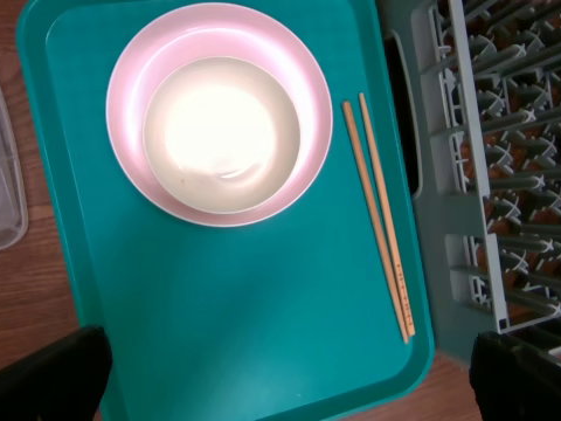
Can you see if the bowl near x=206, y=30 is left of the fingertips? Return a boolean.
true
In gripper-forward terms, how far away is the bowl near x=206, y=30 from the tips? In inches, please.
Estimated 11.3 in.
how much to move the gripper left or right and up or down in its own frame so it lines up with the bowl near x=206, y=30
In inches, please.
The gripper should go 2.9 in to the left and 2.7 in up.
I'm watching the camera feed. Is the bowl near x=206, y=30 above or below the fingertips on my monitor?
In the shot, the bowl near x=206, y=30 is above the fingertips.
